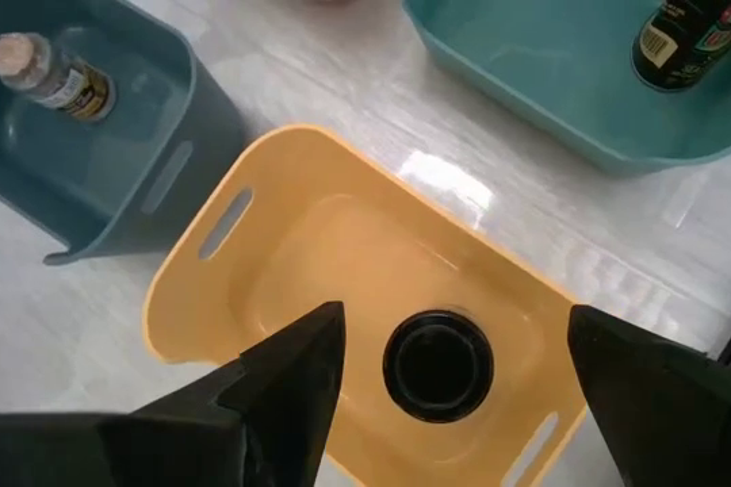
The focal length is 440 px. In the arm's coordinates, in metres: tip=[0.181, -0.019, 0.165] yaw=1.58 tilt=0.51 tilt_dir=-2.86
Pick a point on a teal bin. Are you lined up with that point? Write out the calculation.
Teal bin: pixel (110, 180)
Spot straight below the gripper: (470, 313)
Gap right in the picture ~ -0.263 m
Gap up in the picture ~ 0.092 m
Picture right, in the arm's axes = (cos(yaw), sin(yaw)) = (cos(1.58), sin(1.58)) = (-0.009, 1.000)
Picture up, in the arm's axes = (-sin(yaw), cos(yaw)) = (-1.000, -0.009)
Move = gap right * picture right + gap up * picture up = -0.263 * (-0.009, 1.000) + 0.092 * (-1.000, -0.009) = (-0.090, -0.264) m
New position = tip + move = (0.181, -0.019) + (-0.090, -0.264) = (0.091, -0.283) m
Length of the move = sqrt((-0.090)**2 + (-0.264)**2) = 0.279 m
Lined up (within 0.02 m)? 0.279 >= 0.02, so no
